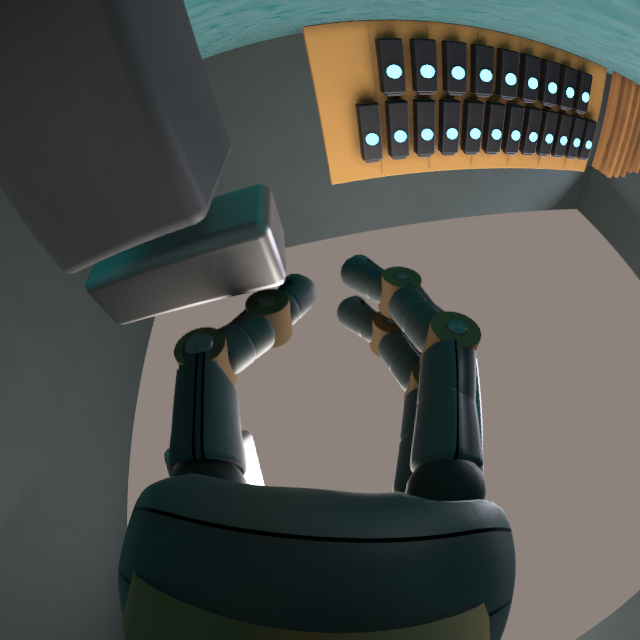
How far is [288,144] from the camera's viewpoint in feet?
6.091

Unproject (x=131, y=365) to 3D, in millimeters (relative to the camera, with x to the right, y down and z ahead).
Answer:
(-1456, 351, 1933)

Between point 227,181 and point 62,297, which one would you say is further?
point 227,181

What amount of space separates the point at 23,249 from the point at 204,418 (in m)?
1.930

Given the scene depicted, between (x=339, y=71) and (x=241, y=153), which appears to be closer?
(x=339, y=71)

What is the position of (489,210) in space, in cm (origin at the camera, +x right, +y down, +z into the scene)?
(170.0, -109.8, 247.2)

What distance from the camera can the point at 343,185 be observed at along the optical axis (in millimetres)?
2186

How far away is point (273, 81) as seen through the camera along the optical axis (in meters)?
1.464

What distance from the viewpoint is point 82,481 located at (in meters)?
1.129

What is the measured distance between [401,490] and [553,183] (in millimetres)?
3567

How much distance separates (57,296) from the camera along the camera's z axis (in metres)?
1.278

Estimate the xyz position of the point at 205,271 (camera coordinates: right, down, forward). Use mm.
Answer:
(-34, -14, 81)

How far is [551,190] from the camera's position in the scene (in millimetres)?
2255

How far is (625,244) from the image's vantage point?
71.32 inches

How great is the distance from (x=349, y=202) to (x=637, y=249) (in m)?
3.056

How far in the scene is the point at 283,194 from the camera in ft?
7.178

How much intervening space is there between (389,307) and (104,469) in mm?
2098

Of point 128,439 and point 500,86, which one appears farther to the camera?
point 128,439

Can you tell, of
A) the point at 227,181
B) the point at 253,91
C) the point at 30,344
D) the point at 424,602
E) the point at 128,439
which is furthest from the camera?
the point at 227,181

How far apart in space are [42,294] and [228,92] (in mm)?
1712

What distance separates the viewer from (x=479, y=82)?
68.6 cm

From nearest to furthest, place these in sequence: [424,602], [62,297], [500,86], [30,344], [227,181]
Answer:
1. [424,602]
2. [500,86]
3. [30,344]
4. [62,297]
5. [227,181]

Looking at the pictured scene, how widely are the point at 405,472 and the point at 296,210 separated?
2460mm
